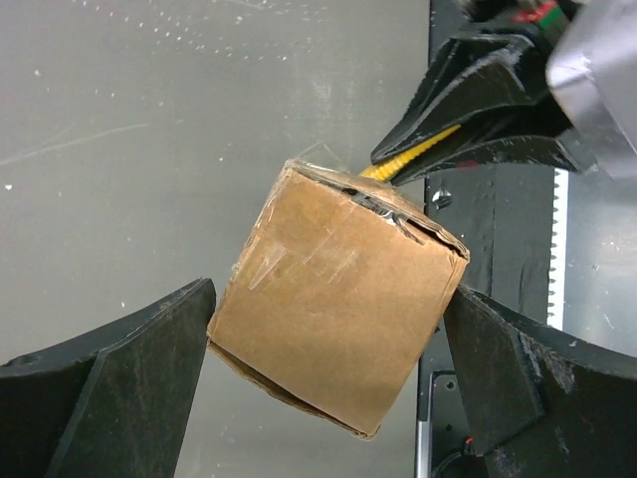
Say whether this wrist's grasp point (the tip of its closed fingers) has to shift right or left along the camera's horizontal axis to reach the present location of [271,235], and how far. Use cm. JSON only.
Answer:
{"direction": "left", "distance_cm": 1.9}

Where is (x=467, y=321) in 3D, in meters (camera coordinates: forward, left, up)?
(0.120, -0.045, -0.025)

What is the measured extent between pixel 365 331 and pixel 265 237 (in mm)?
48

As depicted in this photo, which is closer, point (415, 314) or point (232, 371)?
point (415, 314)

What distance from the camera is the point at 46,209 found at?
0.377 meters

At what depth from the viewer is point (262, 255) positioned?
0.139 metres

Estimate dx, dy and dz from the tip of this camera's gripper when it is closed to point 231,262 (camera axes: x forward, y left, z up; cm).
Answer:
(22.2, 8.9, -0.3)

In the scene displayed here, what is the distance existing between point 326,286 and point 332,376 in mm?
31

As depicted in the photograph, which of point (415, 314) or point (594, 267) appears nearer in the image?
point (415, 314)

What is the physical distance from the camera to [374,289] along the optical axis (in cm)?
13.0

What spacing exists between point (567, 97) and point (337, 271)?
3.23 inches

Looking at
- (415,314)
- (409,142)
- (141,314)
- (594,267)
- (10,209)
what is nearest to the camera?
(141,314)

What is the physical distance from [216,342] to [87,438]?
61 mm

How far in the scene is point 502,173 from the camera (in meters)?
0.355

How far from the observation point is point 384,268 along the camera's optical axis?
130 mm

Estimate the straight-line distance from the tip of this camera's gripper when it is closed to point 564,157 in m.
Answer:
0.107

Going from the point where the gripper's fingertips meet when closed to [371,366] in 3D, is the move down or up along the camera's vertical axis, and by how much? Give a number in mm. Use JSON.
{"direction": "down", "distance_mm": 24}

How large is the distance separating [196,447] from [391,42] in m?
0.430

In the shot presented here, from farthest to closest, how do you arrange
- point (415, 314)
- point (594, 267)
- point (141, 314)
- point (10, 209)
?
point (10, 209) → point (594, 267) → point (415, 314) → point (141, 314)

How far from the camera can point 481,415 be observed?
0.359ft

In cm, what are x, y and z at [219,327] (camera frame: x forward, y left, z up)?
(13.5, 3.6, -3.0)

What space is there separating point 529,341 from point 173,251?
1.130ft

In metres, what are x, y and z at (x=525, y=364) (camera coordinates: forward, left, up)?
(0.085, -0.044, -0.028)

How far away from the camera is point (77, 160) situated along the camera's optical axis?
375mm

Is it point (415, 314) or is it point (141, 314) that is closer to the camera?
point (141, 314)

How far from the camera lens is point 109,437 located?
0.080 metres

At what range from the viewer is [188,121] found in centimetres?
37.1
